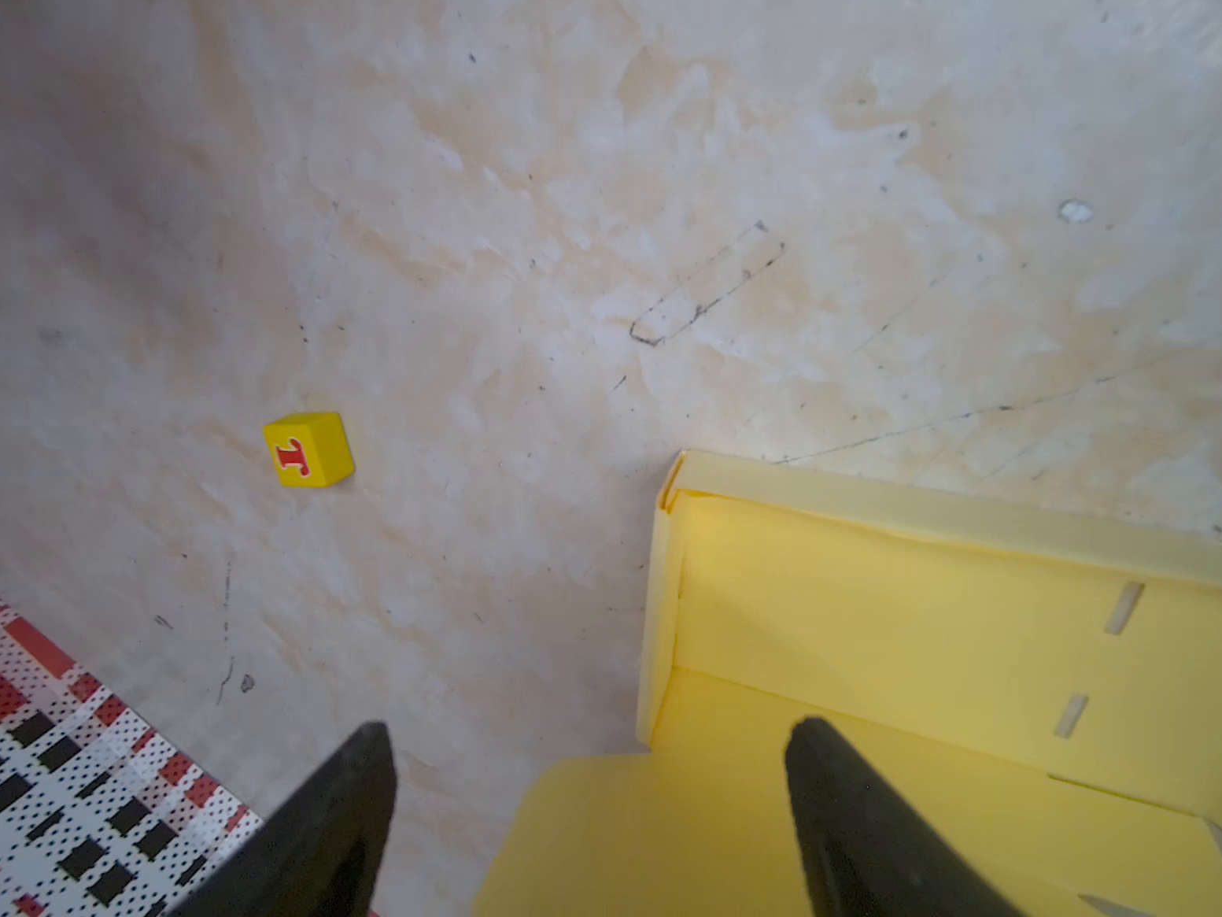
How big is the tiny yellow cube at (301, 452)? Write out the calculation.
Physical size ≈ 3.3 cm
Endpoints: (274, 461), (345, 438)
Size in pixels = √((345 − 274)² + (461 − 438)²) = 75 px
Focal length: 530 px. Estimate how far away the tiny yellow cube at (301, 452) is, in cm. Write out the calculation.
Distance from the camera = focal length × physical size ÷ size in pixels = 530 × 3.3 ÷ 75 = 23.3 cm
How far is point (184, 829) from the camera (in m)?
0.466
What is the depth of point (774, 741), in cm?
20.7
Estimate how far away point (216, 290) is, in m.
0.249
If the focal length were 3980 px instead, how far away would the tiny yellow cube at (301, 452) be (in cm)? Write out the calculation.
Distance from the camera = focal length × physical size ÷ size in pixels = 3980 × 3.3 ÷ 75 = 175.1 cm
